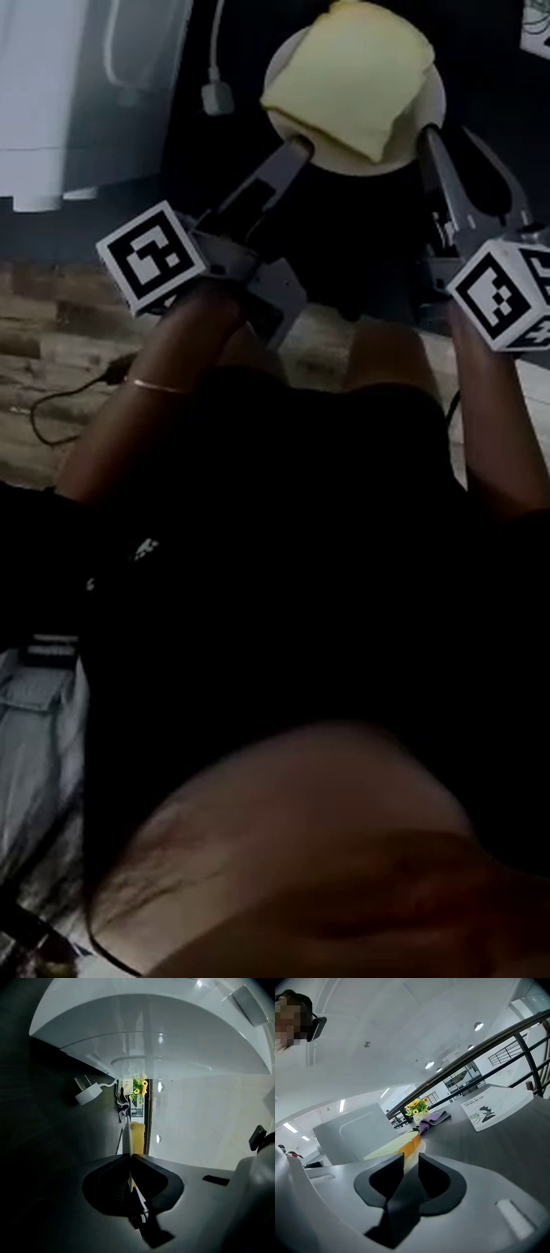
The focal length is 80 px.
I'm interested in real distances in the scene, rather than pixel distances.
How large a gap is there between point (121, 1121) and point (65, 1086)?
1.459 ft

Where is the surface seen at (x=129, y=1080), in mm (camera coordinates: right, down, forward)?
(-48, -229, 501)

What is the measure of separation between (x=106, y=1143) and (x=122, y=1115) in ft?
0.922

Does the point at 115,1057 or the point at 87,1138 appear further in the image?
the point at 87,1138

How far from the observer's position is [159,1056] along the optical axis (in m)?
0.103

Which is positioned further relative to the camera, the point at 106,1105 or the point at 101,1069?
the point at 106,1105

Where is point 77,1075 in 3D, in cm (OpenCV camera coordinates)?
(-8.5, -5.9, 9.2)

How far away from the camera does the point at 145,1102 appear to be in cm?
82.7

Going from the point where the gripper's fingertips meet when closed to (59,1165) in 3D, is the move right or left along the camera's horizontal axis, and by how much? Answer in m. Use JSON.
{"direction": "left", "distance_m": 0.086}

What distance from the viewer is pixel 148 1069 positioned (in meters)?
0.159

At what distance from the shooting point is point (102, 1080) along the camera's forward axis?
7.50 inches

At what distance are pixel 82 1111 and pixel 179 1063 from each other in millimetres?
169

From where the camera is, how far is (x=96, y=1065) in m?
0.103

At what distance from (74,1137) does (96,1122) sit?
0.080 m

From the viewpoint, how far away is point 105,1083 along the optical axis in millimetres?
194

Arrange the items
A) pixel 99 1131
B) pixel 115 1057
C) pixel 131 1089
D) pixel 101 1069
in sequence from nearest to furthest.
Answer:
pixel 115 1057 < pixel 101 1069 < pixel 99 1131 < pixel 131 1089

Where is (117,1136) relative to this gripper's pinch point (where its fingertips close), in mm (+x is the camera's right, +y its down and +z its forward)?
(-100, 60, 304)

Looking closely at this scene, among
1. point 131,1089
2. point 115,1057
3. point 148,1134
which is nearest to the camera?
point 115,1057

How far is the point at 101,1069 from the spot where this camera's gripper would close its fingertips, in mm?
154

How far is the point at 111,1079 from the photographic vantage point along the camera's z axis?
26.5cm

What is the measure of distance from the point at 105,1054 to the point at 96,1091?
0.156 feet

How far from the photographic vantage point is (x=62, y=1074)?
6.4 cm

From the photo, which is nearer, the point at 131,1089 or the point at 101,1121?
the point at 101,1121

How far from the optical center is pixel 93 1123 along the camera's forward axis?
0.514 ft

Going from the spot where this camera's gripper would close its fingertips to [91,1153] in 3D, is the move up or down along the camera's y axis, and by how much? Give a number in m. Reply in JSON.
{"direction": "down", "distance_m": 0.026}

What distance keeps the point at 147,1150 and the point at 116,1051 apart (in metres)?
1.033

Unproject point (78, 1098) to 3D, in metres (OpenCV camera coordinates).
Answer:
(-0.074, -0.022, 0.087)
